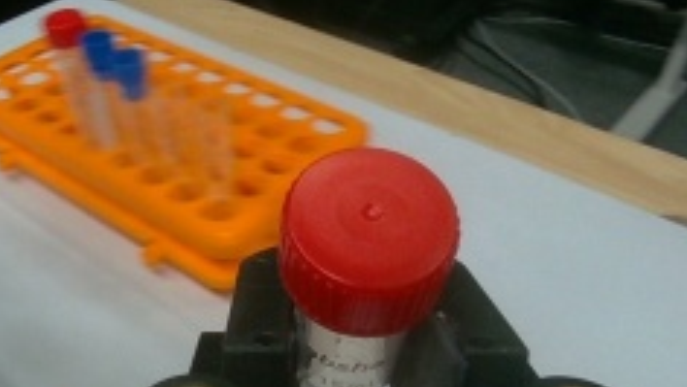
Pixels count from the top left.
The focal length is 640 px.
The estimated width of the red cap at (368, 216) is 0.8 in.
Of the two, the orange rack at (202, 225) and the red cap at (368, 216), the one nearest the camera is the red cap.
